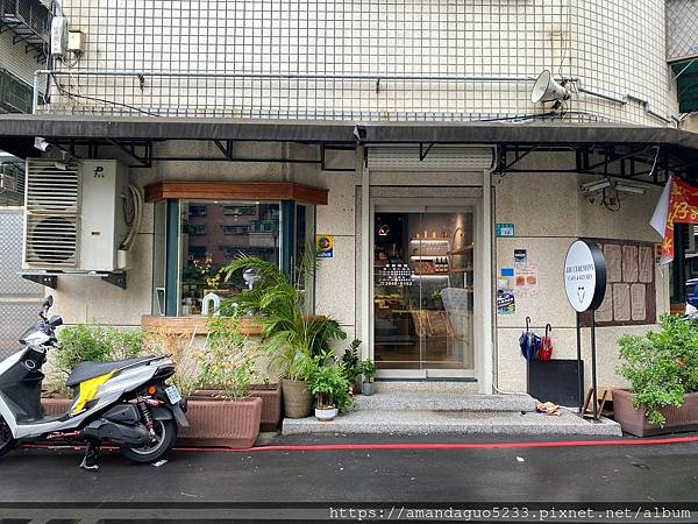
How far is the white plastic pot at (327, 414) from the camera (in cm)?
692.2
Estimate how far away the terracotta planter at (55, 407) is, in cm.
634.8
